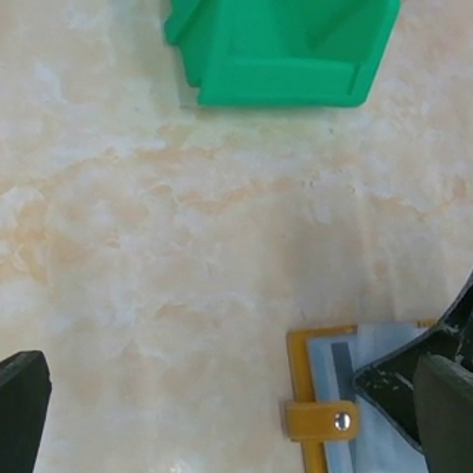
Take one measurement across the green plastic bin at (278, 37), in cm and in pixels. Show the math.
Physical size ≈ 13.6 cm
Edges: (166, 20), (393, 20)
Size in the image = 393 − 166 = 227 px
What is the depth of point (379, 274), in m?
0.427
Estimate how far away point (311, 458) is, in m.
0.367
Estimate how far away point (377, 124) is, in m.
0.458
